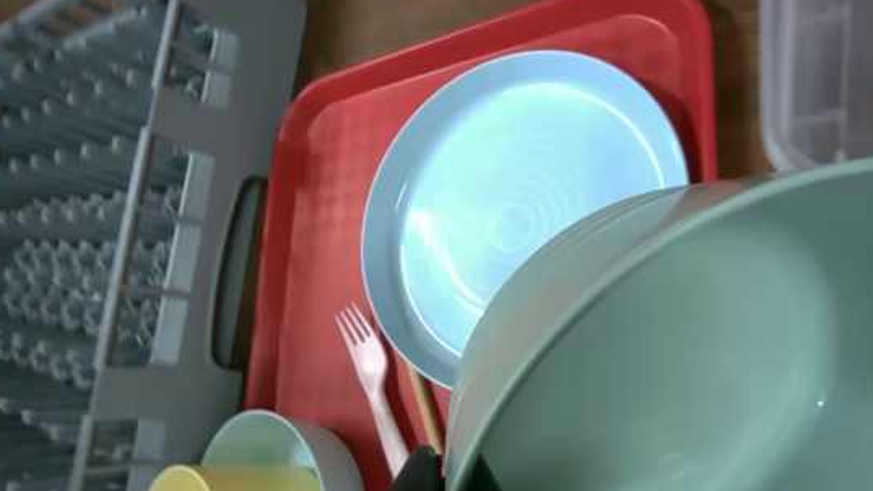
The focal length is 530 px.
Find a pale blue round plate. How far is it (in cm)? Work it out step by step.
Pixel: (538, 140)
Endpoints: (371, 302), (630, 78)
Size in the image = √((630 - 371)² + (302 - 78)²) = 342 px
Physical size ≈ 18.4 cm
Distance from the camera = focal length · physical size / size in the image = 530 · 18.4 / 342 = 28.5 cm
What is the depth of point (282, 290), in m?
0.387
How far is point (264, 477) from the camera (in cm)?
30.5
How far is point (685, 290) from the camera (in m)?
0.124
